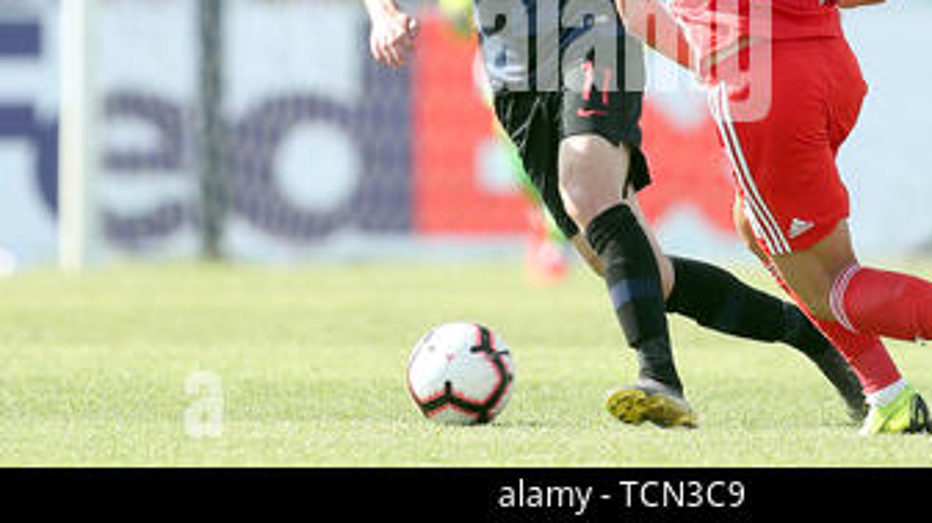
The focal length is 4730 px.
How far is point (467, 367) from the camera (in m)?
12.430
